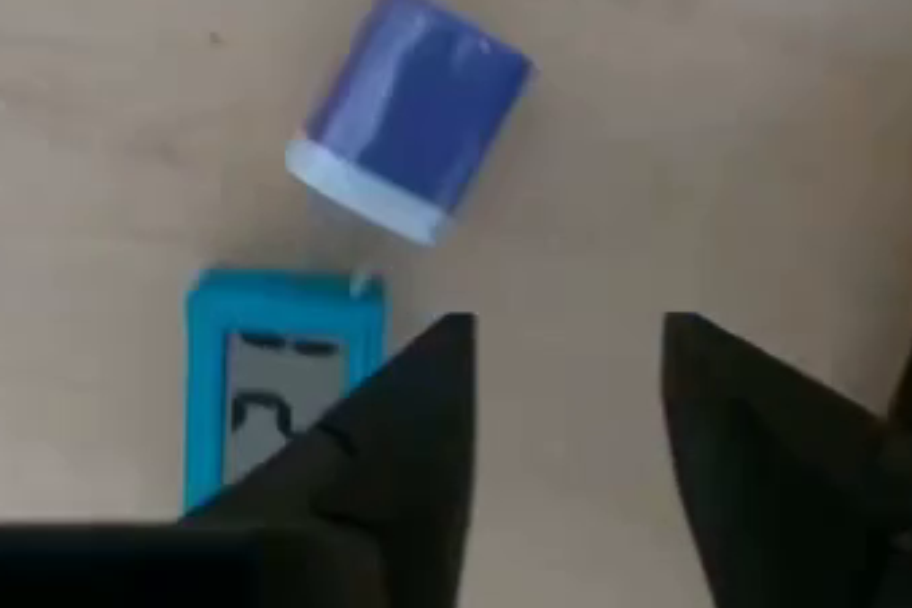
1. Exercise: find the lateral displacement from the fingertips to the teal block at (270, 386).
5.1cm to the left
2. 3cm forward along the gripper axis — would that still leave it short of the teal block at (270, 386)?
Yep
